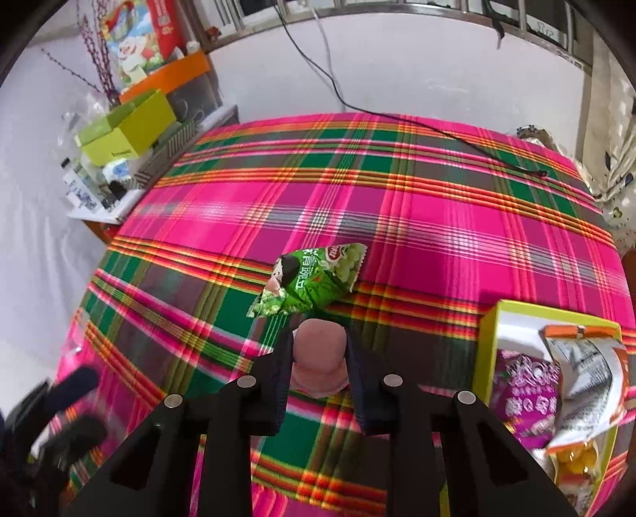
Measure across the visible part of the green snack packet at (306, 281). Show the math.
Real size ≈ 4.1 cm
Edges: (302, 250), (310, 309)
Size in pixels = √((310 - 302)² + (309 - 250)²) = 60 px
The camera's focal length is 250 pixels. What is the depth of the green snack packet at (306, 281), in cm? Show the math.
Distance = focal length × real size / size in pixels = 250 × 4.1 / 60 = 17.1 cm
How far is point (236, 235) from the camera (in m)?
0.24
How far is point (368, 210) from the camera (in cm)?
22.2
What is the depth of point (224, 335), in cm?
18.2
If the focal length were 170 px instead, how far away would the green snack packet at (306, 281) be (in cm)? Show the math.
Distance = focal length × real size / size in pixels = 170 × 4.1 / 60 = 11.6 cm
